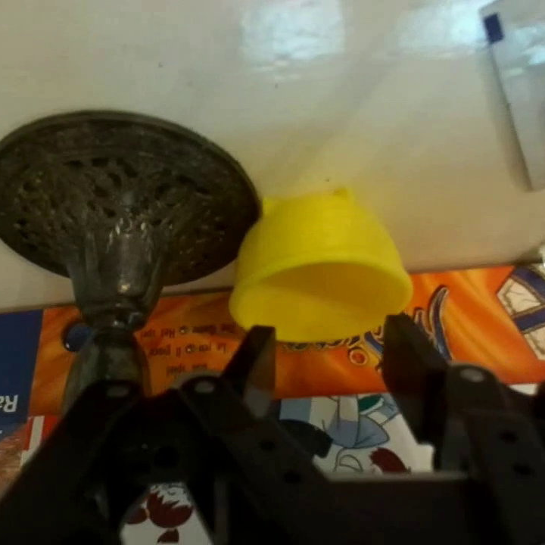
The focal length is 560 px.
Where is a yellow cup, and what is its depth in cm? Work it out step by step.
Pixel: (322, 282)
Edges: (236, 278), (399, 256)
Size in pixels = sqrt((399 - 236)**2 + (278 - 256)**2) = 164 px
Actual size ~ 5.0 cm
Depth = focal length * actual size / size in pixels = 560 * 5.0 / 164 = 17.1 cm
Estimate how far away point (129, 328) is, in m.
0.17
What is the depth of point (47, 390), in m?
0.23
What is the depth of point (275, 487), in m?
0.09
